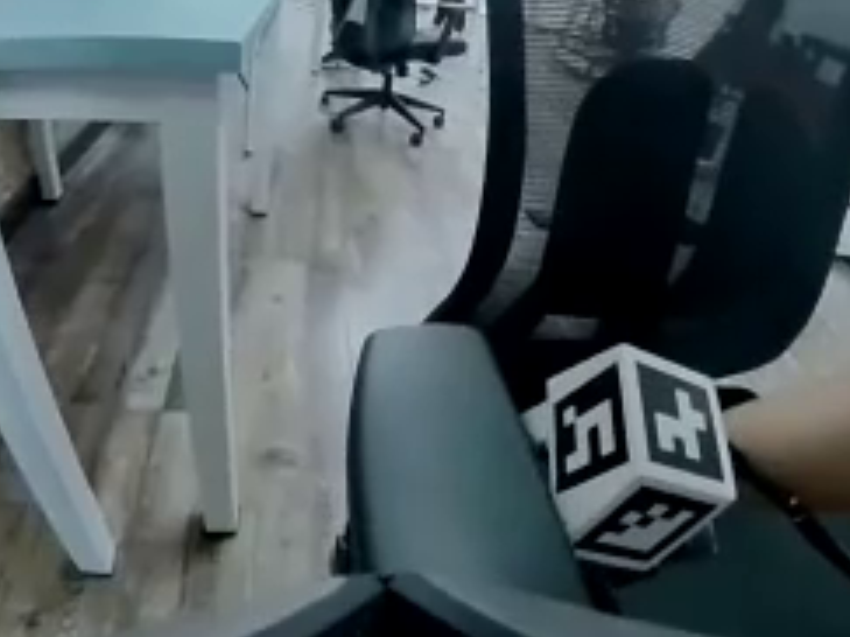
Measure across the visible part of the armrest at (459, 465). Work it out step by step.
Physical span ≈ 8.2 cm
Opposite edges: (351, 465), (536, 465)
Span in pixels = 536 − 351 = 185 px
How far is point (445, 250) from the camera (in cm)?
167.3
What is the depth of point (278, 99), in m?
2.654
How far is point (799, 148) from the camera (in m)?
0.423
